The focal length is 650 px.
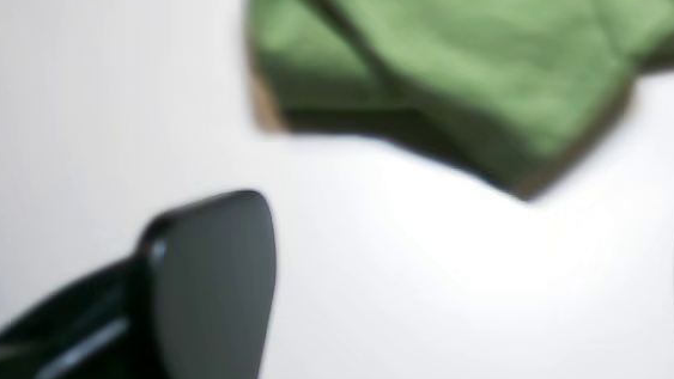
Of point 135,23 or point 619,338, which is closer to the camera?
point 619,338

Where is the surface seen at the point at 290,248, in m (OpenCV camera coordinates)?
(-0.013, 0.018, 0.203)

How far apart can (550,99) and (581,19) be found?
1.33 inches

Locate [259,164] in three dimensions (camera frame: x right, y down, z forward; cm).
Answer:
(-2.3, -0.7, 21.8)

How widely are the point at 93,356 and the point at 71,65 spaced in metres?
0.20

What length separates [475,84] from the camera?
8.06 inches

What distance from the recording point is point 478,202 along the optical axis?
0.20 metres

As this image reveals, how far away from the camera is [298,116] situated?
0.22 m

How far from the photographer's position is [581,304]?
177 millimetres

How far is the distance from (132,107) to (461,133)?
0.11 m

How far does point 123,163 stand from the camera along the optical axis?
228 mm

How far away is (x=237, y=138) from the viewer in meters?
0.22

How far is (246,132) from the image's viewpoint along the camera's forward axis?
0.23 metres

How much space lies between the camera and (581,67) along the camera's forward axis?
20.6cm

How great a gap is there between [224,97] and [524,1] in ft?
0.34

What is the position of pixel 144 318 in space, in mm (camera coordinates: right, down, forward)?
(-20, 14, 76)

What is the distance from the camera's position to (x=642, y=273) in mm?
178

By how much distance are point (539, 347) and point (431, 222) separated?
50 millimetres
